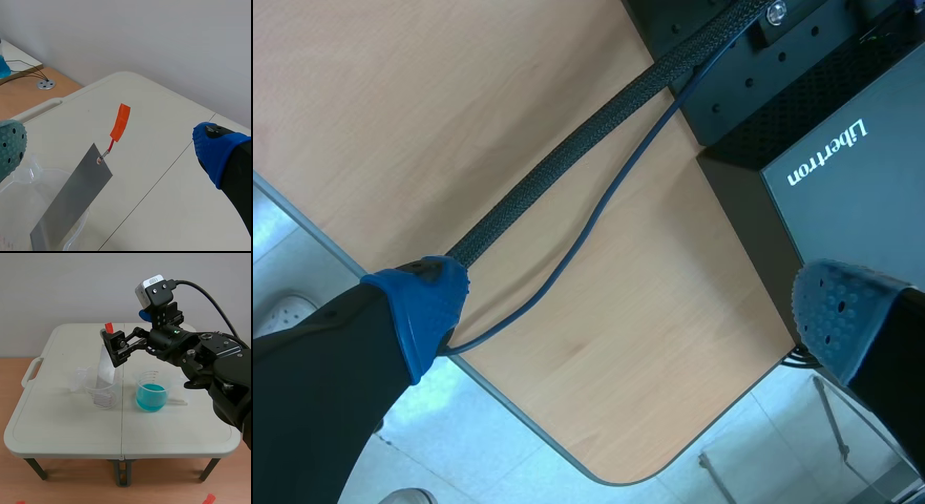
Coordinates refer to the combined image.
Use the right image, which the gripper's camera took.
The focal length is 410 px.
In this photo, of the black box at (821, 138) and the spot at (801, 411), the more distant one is the spot at (801, 411).
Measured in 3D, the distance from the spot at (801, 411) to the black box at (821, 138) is 165.5 centimeters.
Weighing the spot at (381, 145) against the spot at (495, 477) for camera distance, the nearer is the spot at (381, 145).
